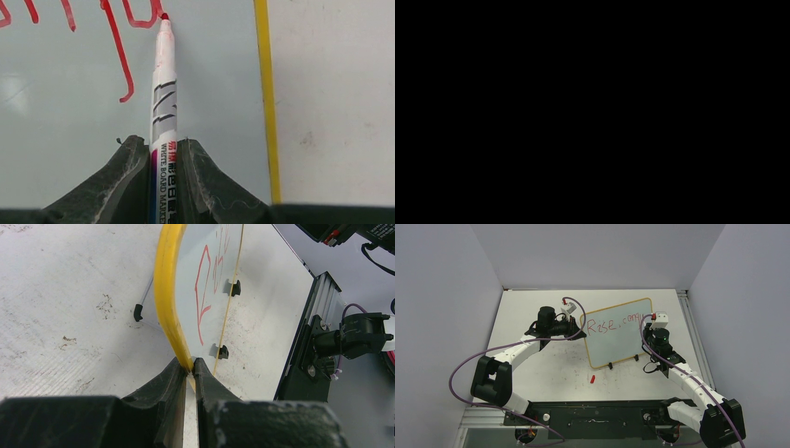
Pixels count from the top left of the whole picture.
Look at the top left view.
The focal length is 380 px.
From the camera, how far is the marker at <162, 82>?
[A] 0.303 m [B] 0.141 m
[B] 0.141 m
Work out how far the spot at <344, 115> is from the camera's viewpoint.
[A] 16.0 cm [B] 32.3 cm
[B] 32.3 cm
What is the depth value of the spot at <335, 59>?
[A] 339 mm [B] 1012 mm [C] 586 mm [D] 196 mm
[A] 339 mm
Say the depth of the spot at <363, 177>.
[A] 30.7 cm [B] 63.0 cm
[A] 30.7 cm
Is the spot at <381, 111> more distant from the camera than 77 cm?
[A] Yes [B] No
[B] No
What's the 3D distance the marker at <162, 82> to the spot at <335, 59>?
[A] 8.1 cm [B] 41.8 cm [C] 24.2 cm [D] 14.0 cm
[C] 24.2 cm
